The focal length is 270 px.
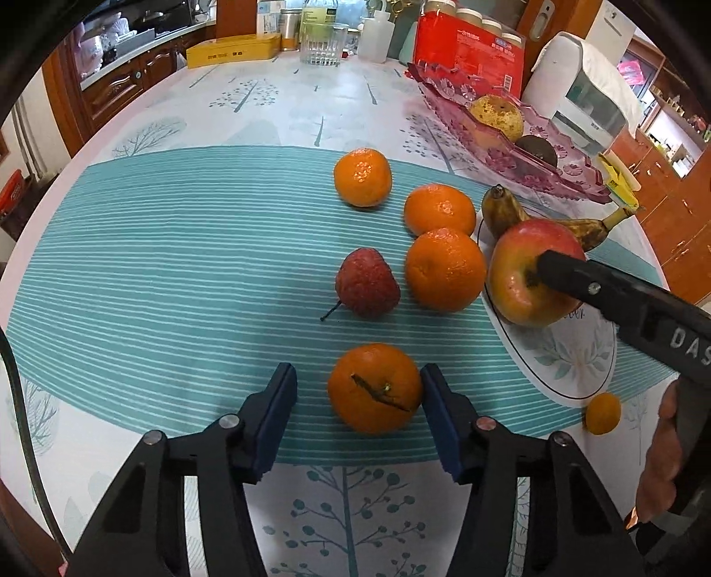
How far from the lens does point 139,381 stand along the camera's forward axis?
10.7 cm

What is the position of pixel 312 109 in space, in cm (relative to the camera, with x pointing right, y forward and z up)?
(-4.5, 24.6, 21.1)

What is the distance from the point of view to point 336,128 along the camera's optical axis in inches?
9.13

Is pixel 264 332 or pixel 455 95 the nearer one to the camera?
pixel 264 332

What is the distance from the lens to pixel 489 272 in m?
0.156

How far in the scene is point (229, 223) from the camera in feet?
0.525

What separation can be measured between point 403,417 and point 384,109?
33.2 centimetres

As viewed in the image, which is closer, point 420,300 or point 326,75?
point 420,300

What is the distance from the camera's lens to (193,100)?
240 mm

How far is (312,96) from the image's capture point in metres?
0.266

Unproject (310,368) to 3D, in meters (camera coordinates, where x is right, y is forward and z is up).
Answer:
(-0.021, 0.130, -0.033)

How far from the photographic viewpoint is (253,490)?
0.098 m

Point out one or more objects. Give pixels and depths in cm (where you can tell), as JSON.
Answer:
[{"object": "teal striped cloth", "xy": [178, 266], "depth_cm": 14.0}, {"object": "pink glass bowl", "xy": [533, 164]}, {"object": "small red pear-shaped fruit", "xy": [366, 283], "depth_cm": 12.5}, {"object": "dry stem", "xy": [376, 389], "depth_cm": 9.7}]

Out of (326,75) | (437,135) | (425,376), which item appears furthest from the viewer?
(326,75)

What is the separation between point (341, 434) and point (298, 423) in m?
0.021

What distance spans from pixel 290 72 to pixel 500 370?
0.477 m

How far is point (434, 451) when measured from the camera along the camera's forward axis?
120mm

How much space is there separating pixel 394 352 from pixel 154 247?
16.1 cm
